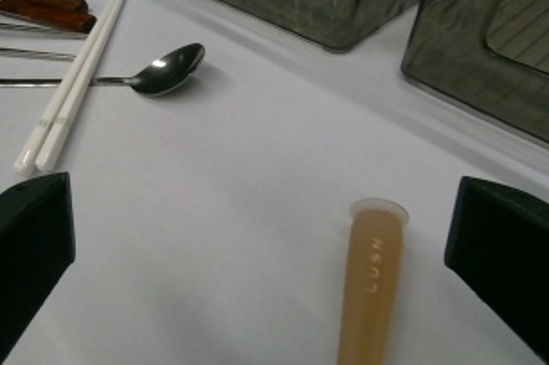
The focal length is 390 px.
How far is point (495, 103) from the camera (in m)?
0.18
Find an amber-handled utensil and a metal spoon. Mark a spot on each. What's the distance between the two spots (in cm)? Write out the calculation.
Amber-handled utensil: at (380, 216), depth: about 14.3 cm
Metal spoon: at (164, 74), depth: about 21.9 cm
Difference in the image plane: about 11.2 cm
Depth difference = 21.9 - 14.3 = 7.6 cm
Straight-line distance = sqrt(difference in the image plane^2 + depth difference^2) = sqrt(11.2^2 + 7.6^2) = 13.5 cm
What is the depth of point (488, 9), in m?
0.16
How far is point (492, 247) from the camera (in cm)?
7.7
